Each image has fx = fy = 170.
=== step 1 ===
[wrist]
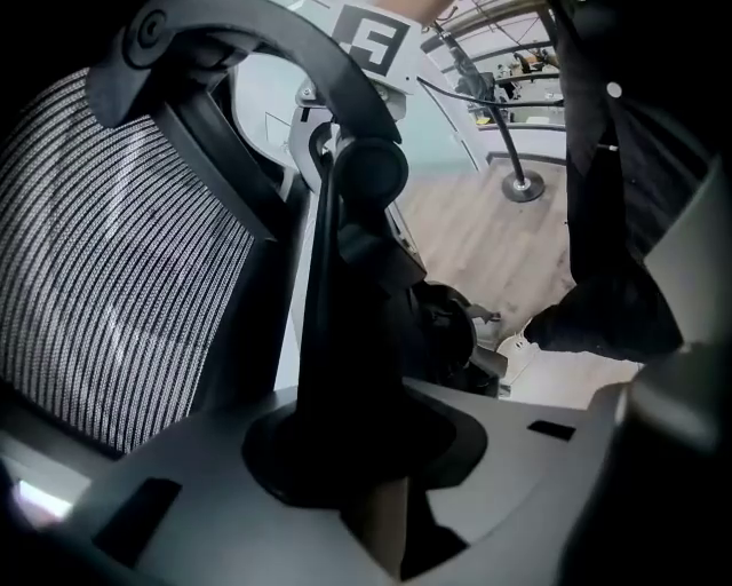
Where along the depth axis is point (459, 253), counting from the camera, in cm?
105.1
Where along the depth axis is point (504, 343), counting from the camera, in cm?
71.1
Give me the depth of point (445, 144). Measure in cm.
102.0
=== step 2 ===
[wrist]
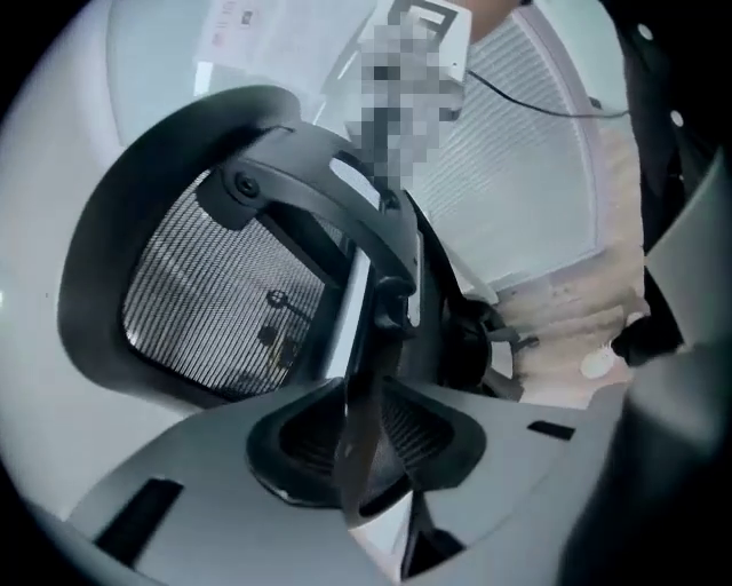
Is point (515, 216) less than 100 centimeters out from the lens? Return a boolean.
true
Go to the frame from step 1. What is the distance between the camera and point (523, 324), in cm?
67.4
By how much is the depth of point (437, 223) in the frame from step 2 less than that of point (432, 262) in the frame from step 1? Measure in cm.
51.1
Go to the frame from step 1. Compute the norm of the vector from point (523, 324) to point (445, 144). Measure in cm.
135.9
